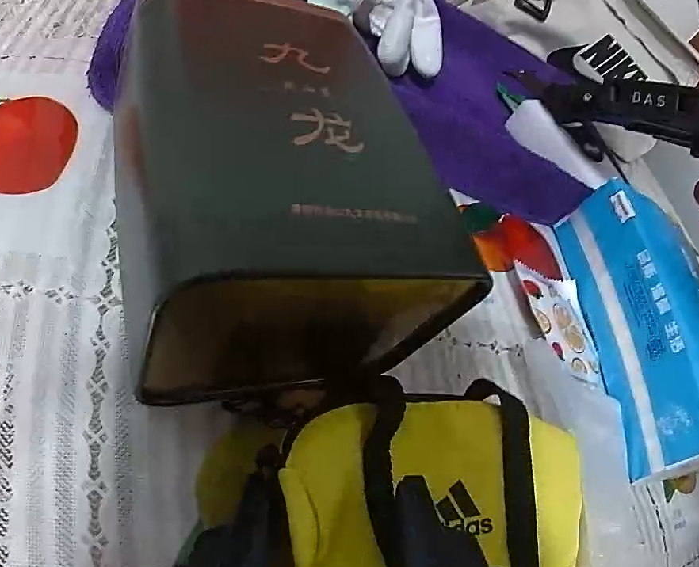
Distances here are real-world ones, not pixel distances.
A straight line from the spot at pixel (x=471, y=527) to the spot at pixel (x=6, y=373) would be 0.128 m long.
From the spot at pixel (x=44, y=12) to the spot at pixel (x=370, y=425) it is 0.253 m.
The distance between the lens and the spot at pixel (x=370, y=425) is 0.117 m.
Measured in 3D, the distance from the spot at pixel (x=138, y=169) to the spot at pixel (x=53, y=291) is 0.052 m.
